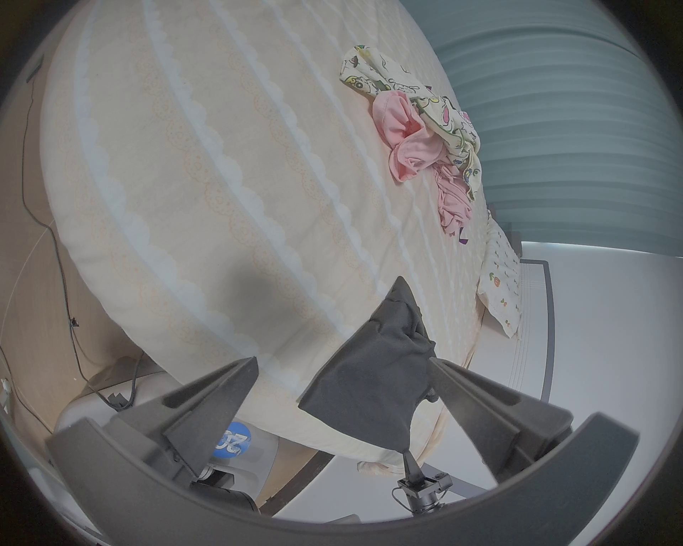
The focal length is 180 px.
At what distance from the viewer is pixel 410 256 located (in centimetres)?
29.0

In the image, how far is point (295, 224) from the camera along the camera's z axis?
155mm

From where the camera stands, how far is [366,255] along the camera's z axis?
0.219 m

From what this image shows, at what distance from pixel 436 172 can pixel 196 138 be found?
16.89 inches

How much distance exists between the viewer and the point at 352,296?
208mm

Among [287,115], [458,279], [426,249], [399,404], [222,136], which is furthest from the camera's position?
[458,279]

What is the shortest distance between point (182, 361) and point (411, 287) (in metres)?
0.312

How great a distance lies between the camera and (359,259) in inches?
8.34

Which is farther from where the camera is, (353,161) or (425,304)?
(425,304)

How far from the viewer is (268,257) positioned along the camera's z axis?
0.141 meters

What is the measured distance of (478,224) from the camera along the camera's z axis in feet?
2.402

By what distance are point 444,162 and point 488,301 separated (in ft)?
2.308

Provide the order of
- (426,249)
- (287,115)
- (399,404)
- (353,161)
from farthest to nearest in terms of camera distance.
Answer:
(426,249)
(399,404)
(353,161)
(287,115)

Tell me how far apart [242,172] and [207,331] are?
0.397ft

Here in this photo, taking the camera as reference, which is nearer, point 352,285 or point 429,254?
point 352,285

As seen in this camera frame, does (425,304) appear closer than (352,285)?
No

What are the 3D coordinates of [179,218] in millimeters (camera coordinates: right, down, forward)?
(-106, -36, 95)

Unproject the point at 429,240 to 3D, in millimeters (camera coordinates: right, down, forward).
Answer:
(176, -65, 341)

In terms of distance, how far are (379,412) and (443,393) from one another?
0.206m

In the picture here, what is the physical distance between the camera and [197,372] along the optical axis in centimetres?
10.9

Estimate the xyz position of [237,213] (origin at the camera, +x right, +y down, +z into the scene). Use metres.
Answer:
(-0.076, -0.044, 0.122)

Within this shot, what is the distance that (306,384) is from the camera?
17.2 cm

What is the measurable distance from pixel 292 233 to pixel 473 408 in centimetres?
16.3
